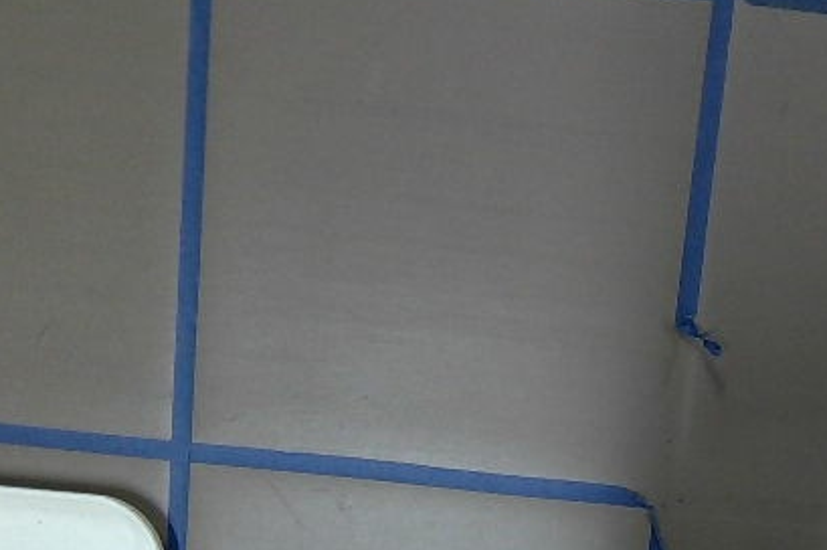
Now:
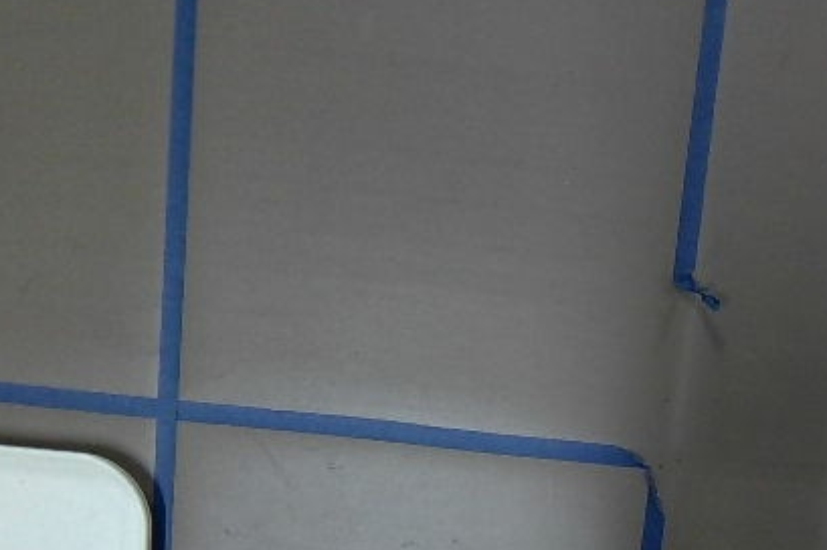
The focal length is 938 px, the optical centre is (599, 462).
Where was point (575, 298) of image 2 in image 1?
[579, 342]
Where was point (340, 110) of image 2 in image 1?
[349, 160]
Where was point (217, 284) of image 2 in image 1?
[229, 329]
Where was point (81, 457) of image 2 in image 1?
[96, 499]
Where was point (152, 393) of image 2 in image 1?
[166, 435]
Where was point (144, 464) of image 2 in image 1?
[158, 504]
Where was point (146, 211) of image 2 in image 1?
[159, 258]
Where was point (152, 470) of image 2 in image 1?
[166, 510]
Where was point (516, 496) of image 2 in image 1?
[522, 535]
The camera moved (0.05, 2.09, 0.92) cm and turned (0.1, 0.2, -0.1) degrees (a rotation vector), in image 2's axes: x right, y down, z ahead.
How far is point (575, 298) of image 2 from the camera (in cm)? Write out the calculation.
Match in image 1: (579, 342)
Lens distortion: small
Without the rotation = (579, 342) rotated by (-0.1, -0.2, 0.1) degrees = (576, 344)
Disparity in y = 344 - 298 = 46 px
Pixels from centre = 344 - 462 = -118 px
Depth = (focal length · move down - pixels from centre · move ahead) / disparity = (938 · 2.09 - (-118) · 0.92) / 46 = (1960.42 - (-108.56)) / 46 = 2068.98 / 46 = 45.0 cm
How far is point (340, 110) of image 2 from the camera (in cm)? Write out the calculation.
Match in image 1: (349, 160)
Lens distortion: small
Without the rotation = (349, 160) rotated by (-0.1, -0.2, 0.1) degrees = (346, 161)
Disparity in y = 161 - 110 = 51 px
Pixels from centre = 161 - 462 = -301 px
Depth = (focal length · move down - pixels from centre · move ahead) / disparity = (938 · 2.09 - (-301) · 0.92) / 51 = (1960.42 - (-276.92)) / 51 = 2237.34 / 51 = 43.9 cm
